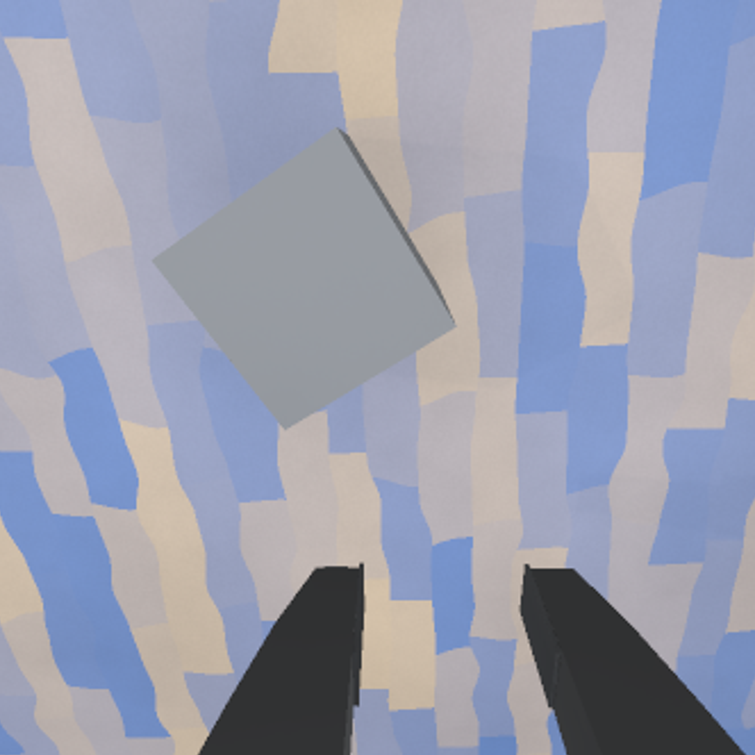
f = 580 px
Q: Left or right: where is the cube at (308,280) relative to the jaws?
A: left
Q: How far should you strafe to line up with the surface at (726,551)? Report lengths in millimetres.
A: I'd say 83 mm to the right.
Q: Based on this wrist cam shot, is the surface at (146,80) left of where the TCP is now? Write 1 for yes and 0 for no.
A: 1
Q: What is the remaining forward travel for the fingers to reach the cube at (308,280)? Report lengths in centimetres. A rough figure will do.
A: Close to 1 cm.
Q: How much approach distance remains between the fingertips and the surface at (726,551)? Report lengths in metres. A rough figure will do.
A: Approximately 0.05 m.
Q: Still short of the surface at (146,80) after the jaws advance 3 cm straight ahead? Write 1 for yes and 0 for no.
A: 1
